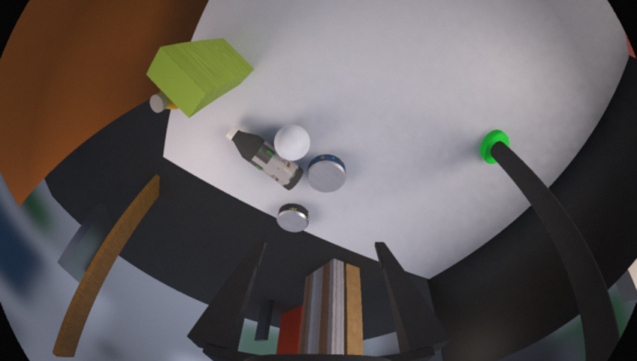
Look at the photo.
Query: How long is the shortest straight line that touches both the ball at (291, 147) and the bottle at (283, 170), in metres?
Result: 0.007m
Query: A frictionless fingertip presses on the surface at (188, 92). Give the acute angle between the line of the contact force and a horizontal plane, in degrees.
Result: 90°
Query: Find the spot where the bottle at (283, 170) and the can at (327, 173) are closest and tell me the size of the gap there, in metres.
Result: 0.008m
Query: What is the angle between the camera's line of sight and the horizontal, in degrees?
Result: 52°
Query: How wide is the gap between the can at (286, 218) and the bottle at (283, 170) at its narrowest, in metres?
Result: 0.074m
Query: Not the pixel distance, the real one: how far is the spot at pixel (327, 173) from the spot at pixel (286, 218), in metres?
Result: 0.178m
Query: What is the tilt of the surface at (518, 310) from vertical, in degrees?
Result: 0°
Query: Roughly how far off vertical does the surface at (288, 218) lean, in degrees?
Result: 90°
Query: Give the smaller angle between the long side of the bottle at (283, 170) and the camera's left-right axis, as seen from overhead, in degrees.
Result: 43°
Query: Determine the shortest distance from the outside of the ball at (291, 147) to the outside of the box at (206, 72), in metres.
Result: 0.119m
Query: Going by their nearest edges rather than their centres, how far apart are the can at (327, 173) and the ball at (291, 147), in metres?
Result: 0.031m
